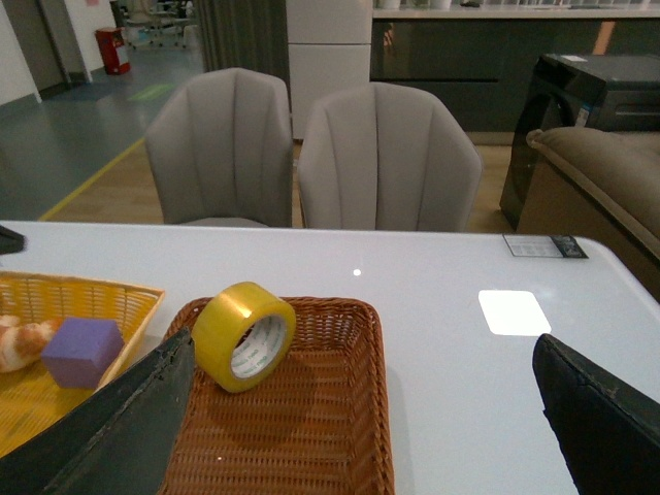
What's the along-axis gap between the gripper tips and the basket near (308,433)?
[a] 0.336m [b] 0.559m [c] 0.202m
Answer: c
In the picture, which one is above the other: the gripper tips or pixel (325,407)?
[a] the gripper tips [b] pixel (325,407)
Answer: a
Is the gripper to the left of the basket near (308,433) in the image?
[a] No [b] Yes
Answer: a
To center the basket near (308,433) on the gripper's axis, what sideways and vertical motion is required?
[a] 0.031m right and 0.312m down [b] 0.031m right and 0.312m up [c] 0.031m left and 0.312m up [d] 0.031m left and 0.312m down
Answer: d
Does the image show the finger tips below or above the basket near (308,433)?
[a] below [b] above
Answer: b
